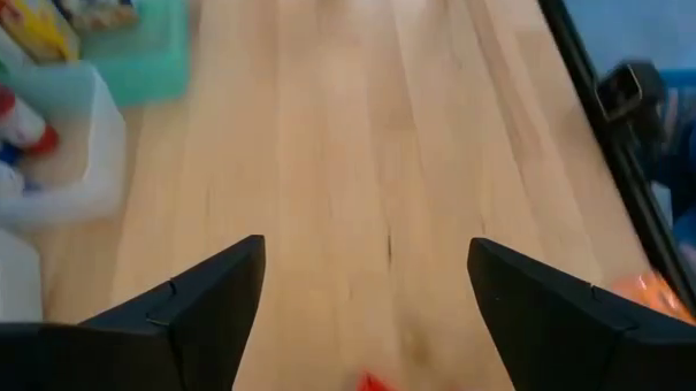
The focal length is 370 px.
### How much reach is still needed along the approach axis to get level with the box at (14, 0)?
Approximately 272 mm.

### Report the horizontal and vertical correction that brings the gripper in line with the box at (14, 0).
About 297 mm to the left and 100 mm up.

